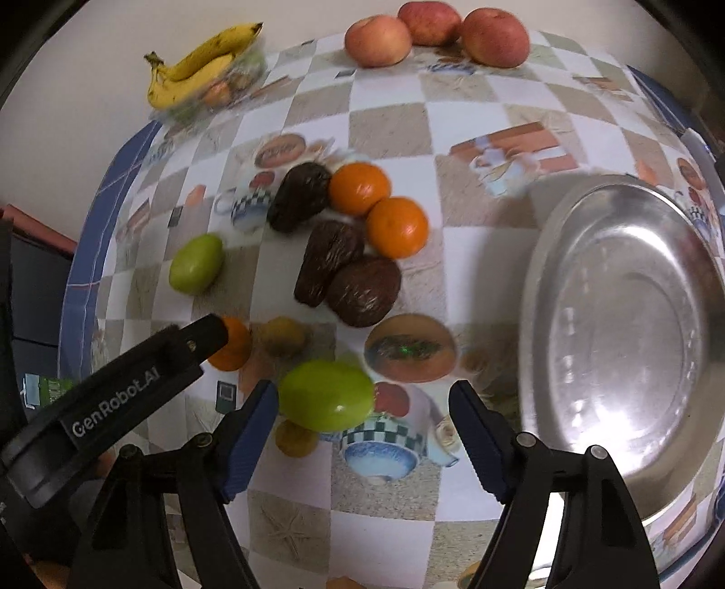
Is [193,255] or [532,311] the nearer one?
[532,311]

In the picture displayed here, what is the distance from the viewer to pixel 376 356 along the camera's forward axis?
0.159 metres

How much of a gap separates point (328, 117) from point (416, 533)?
0.327m

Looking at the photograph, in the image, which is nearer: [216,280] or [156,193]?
[216,280]

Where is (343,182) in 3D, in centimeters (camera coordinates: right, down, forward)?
(-1.1, -7.7, 15.4)

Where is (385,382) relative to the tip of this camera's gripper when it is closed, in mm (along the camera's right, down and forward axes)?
(13, 4, 25)

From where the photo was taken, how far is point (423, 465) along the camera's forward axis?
0.139 metres

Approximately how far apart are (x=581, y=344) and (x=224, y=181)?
1.040 ft

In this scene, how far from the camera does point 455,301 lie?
0.154m

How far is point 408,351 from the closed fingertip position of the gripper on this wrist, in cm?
3.9

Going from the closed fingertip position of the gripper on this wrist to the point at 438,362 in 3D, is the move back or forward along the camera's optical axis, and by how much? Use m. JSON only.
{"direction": "forward", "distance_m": 0.021}

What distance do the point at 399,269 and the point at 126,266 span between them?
1.087ft

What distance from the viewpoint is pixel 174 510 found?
17.1 cm

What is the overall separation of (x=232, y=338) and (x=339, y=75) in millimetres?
288

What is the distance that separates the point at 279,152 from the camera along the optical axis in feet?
0.694

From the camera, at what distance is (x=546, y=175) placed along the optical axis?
0.149 metres

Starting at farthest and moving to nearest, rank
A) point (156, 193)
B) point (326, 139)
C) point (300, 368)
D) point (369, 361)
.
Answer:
point (156, 193)
point (326, 139)
point (369, 361)
point (300, 368)

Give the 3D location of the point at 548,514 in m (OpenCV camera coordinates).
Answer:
(0.118, 0.128, 0.109)

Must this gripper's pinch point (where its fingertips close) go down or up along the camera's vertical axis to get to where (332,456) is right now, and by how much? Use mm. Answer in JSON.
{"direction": "down", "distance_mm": 52}

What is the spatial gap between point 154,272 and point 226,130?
0.180 meters

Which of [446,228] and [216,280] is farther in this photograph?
[216,280]

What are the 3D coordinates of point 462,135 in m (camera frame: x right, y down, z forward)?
(0.076, -0.132, 0.169)

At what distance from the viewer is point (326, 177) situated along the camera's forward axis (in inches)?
6.50

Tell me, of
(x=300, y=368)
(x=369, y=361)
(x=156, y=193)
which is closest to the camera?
(x=300, y=368)

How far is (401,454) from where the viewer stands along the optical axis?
0.470 feet

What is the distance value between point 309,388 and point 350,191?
0.112 metres

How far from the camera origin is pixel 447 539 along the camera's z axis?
12.2cm
